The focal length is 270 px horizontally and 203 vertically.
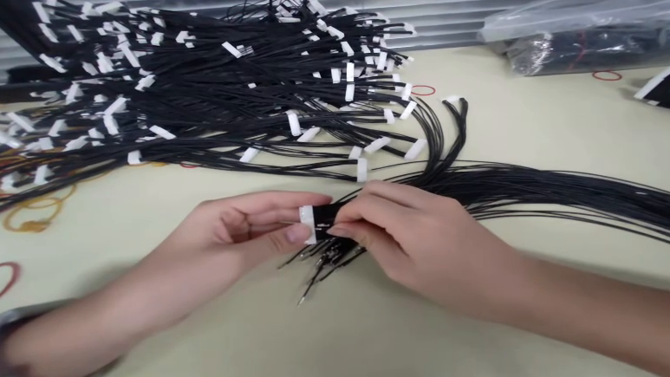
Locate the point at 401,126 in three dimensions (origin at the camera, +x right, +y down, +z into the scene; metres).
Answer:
(0.076, -0.094, 0.299)

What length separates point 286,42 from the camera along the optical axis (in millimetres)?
328

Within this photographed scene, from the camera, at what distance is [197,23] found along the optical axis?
1.133 feet

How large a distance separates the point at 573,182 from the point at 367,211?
0.633 ft

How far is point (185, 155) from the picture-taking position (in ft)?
0.944

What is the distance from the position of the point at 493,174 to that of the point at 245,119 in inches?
10.75

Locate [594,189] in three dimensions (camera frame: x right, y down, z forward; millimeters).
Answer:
(210, 0, 213)

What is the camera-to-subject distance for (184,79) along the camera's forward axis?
1.073 feet

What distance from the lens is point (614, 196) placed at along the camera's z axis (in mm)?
208

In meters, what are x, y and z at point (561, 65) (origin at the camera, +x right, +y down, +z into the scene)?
(0.307, -0.220, 0.330)

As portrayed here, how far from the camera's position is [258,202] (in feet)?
0.574

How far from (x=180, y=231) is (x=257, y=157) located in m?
0.139

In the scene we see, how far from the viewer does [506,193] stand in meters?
0.219

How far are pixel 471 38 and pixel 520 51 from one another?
0.126 metres

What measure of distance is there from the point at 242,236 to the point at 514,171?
23.2cm

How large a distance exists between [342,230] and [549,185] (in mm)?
183

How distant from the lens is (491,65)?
0.391 metres

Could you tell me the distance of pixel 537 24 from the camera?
32.4 cm
